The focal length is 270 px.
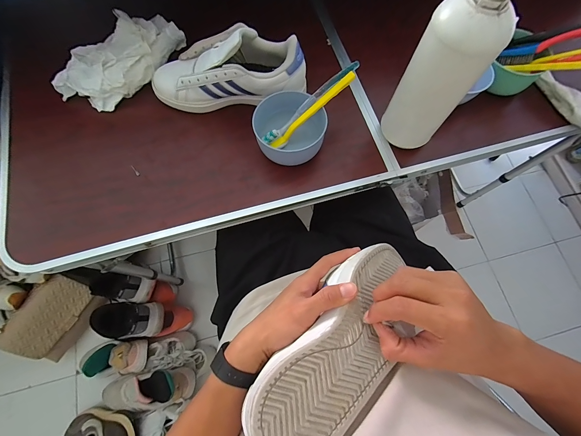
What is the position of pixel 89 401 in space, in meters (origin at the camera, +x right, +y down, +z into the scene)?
(-0.625, 0.571, 0.837)

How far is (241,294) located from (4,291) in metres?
0.779

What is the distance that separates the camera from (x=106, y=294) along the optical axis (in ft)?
2.396

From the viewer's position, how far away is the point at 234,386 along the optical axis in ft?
0.899

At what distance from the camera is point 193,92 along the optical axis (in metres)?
0.434

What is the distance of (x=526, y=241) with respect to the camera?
3.312ft

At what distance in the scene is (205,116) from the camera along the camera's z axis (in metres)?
0.469

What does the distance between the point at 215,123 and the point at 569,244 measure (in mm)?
1315

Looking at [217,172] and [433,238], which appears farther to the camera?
[433,238]

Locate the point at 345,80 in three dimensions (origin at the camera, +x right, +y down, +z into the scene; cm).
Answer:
(8.0, -19.9, 39.0)

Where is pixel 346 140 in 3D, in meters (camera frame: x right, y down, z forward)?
(0.096, -0.133, 0.459)

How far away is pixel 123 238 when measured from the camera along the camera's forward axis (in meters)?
0.381

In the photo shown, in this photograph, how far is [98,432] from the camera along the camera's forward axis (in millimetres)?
676

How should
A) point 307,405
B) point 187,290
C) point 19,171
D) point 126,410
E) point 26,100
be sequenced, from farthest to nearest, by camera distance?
point 187,290
point 126,410
point 26,100
point 19,171
point 307,405

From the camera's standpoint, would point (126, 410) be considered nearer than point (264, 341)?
No

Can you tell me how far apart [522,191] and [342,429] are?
4.071 ft

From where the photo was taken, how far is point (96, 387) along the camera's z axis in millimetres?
852

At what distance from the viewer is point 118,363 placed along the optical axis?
728 millimetres

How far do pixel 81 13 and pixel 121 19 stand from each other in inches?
10.68

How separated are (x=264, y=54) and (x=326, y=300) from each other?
393 millimetres

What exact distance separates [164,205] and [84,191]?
0.393 feet

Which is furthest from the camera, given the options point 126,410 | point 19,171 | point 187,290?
point 187,290
